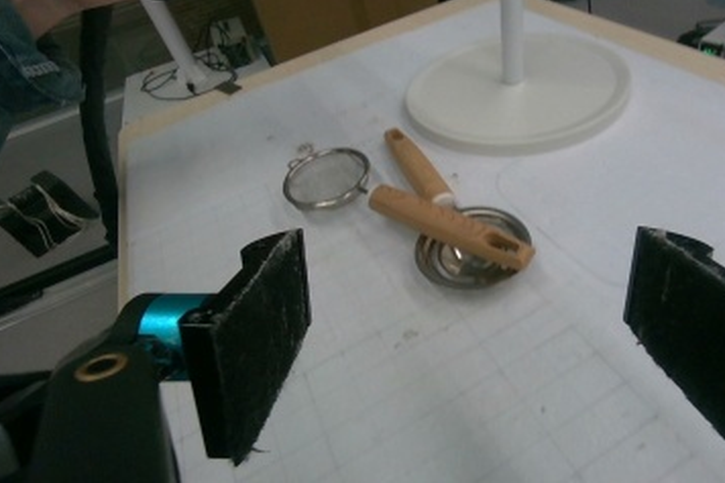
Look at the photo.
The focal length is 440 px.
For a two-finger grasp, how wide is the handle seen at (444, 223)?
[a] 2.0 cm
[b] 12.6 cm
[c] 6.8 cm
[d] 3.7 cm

[a] 2.0 cm

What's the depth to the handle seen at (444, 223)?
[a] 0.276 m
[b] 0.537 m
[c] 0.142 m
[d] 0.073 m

[a] 0.276 m

